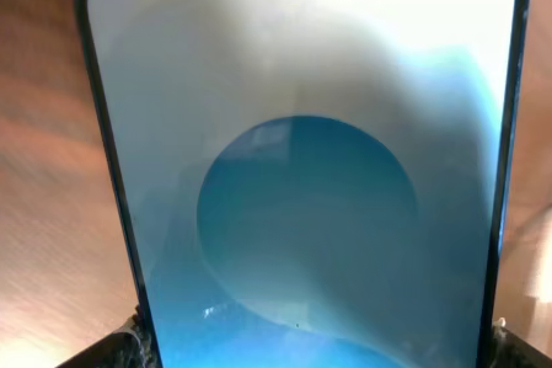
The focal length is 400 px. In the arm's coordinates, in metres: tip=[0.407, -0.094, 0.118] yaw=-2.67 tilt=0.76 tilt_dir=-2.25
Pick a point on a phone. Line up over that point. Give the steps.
Phone: at (307, 101)
Spot straight below the gripper: (318, 347)
Gap right in the image ≈ -0.009 m
Gap up in the image ≈ 0.055 m
Image right, in the arm's axes = (cos(yaw), sin(yaw)) = (cos(-2.67), sin(-2.67)) = (-0.891, -0.454)
Image up, in the arm's axes = (-sin(yaw), cos(yaw)) = (0.454, -0.891)
Move = gap right × image right + gap up × image up = -0.009 × (-0.891, -0.454) + 0.055 × (0.454, -0.891) = (0.033, -0.045) m
New position = tip + move = (0.407, -0.094) + (0.033, -0.045) = (0.440, -0.139) m
Length of the move = √(0.033² + (-0.045)²) = 0.056 m
Lined up before moving (within 0.02 m)? 0.056 ≥ 0.02, so no
